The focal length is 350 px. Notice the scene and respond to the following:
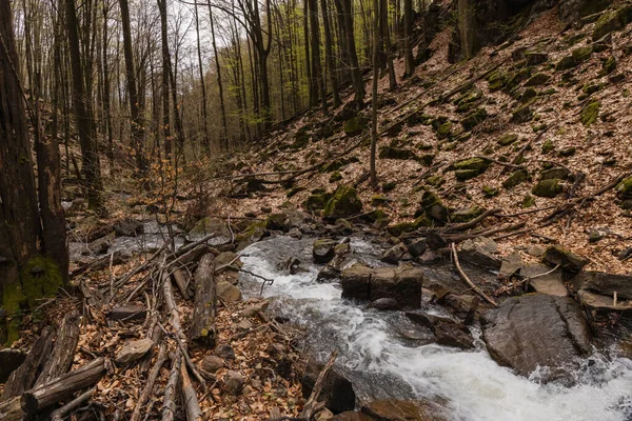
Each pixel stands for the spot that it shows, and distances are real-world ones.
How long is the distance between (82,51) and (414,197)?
16.2 metres

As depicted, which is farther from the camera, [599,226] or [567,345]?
[599,226]

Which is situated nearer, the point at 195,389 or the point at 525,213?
the point at 195,389

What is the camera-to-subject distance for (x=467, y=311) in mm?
6113

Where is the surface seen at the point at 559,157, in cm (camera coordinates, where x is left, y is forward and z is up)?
(-651, 940, 142)

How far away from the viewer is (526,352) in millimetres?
4926

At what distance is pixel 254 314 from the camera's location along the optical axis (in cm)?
601

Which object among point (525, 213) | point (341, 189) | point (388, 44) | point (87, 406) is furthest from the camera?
point (388, 44)

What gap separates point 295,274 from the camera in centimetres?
844

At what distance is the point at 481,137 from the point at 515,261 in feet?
21.1

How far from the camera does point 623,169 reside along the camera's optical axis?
801cm

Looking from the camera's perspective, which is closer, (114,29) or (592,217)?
(592,217)

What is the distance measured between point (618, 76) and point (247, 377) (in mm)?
12760

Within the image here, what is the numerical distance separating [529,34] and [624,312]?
48.5 ft

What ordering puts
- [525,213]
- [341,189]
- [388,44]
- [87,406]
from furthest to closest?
[388,44] > [341,189] > [525,213] > [87,406]

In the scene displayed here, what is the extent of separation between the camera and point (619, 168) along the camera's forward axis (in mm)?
8094

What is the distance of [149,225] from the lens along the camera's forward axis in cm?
1334

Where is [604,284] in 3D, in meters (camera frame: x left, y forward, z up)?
(-4.73, 5.79, -1.22)

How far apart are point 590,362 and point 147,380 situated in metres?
5.53

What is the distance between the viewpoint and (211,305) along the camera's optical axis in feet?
18.4

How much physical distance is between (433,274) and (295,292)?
3102 mm

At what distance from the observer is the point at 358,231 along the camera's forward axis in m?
11.1

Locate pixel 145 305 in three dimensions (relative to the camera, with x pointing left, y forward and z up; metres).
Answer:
(2.66, 5.50, -1.49)
